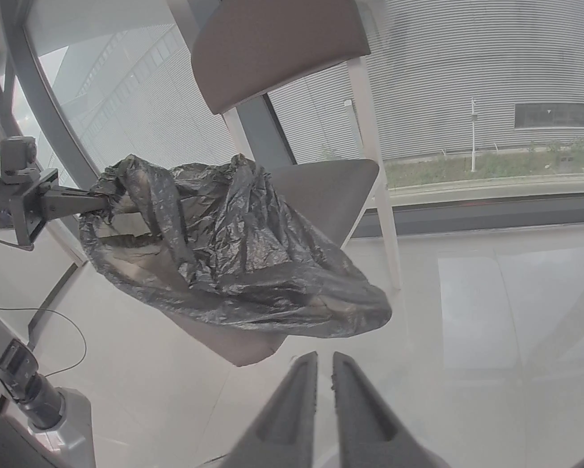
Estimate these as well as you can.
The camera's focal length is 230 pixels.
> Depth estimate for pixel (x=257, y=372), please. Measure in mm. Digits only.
595
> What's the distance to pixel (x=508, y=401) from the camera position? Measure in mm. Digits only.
277
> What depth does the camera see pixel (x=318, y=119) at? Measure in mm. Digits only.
669
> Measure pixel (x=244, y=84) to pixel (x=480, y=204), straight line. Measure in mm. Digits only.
775
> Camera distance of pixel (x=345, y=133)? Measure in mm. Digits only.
670
